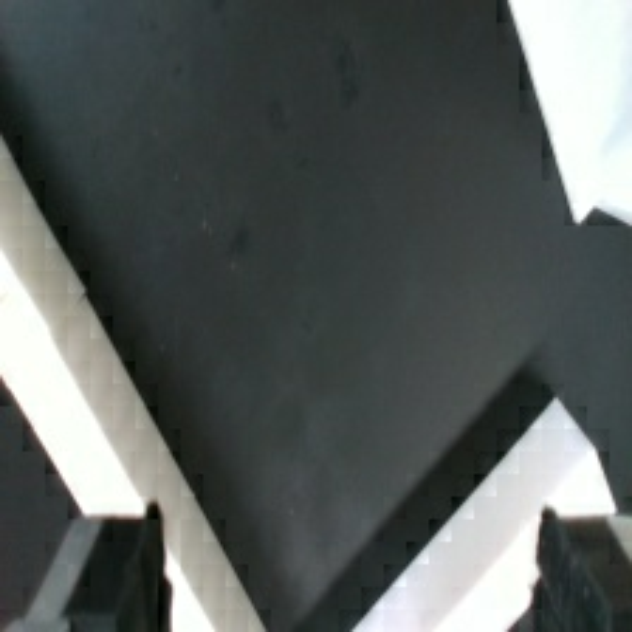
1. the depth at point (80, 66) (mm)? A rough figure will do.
177 mm.
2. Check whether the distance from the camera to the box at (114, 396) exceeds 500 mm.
Nope.
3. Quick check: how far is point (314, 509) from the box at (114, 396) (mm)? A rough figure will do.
93 mm.
